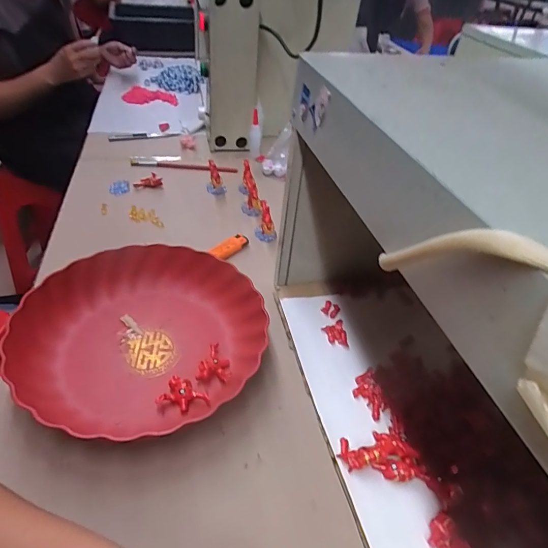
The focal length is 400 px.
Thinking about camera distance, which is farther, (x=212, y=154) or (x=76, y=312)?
(x=212, y=154)

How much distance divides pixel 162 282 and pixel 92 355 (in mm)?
119

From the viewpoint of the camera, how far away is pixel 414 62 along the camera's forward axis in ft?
1.14

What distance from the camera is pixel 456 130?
0.44 m

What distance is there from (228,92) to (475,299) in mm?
669

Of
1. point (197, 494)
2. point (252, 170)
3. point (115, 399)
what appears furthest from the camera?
point (252, 170)

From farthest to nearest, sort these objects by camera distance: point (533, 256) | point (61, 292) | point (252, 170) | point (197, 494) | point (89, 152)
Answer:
point (89, 152), point (252, 170), point (61, 292), point (197, 494), point (533, 256)

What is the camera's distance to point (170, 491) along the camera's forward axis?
1.114ft

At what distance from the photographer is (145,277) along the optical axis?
49.4 cm

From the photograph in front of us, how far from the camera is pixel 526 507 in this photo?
0.31 metres

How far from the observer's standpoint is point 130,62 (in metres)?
1.37

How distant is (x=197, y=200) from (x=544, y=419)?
64.5cm

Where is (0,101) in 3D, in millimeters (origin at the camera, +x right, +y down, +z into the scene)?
(-826, -520, 1204)

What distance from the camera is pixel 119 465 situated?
34.6cm

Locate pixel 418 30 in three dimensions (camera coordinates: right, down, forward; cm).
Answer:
(86.8, -146.9, 240.1)

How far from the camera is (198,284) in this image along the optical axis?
0.49 meters

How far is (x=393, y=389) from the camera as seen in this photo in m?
0.40

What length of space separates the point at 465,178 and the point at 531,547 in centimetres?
38.5

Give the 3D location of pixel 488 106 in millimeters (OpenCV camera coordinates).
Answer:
(234, -183, 436)

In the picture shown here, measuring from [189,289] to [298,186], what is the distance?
0.18 metres

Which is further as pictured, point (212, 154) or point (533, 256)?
point (212, 154)

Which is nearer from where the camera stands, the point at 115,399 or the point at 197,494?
the point at 197,494

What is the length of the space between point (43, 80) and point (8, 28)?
333mm
